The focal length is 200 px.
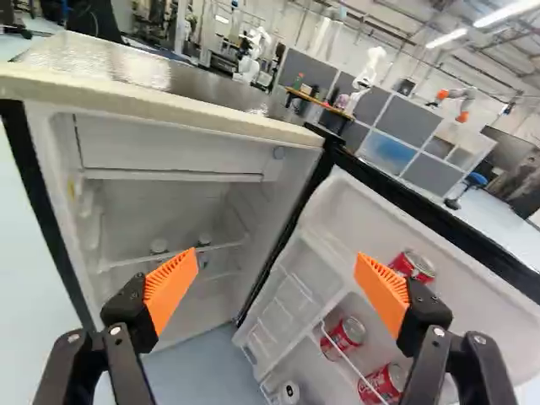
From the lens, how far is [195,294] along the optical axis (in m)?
0.780

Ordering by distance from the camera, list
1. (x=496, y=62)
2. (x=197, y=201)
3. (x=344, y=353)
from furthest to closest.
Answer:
(x=496, y=62) → (x=197, y=201) → (x=344, y=353)

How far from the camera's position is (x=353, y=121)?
2855mm

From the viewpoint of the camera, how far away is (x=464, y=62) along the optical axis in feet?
19.256

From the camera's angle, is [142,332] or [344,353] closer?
[142,332]

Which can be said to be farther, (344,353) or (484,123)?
(484,123)

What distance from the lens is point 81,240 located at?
0.306m

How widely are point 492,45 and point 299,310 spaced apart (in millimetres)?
9067

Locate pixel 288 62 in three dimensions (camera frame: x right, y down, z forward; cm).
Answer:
(14.4, -216.7, 292.5)

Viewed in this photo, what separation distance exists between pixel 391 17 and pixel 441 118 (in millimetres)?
5058

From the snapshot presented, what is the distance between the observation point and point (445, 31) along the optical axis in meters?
5.334

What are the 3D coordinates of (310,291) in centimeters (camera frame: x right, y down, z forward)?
(7.2, 17.9, 44.7)

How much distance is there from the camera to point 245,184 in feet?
2.214

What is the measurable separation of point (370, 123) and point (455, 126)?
1214 millimetres

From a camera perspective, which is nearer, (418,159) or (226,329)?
(226,329)

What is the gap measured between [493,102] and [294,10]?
6774mm

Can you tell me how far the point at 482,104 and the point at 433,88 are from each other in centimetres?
159.4

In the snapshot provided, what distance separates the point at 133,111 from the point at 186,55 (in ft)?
26.382

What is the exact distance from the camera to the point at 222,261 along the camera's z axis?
0.750 metres

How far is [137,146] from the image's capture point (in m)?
0.323

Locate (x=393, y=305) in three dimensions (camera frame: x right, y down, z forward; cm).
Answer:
(7.2, 5.9, 12.5)

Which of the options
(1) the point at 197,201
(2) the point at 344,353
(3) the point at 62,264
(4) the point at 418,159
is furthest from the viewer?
(4) the point at 418,159

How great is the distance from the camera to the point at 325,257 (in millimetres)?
399
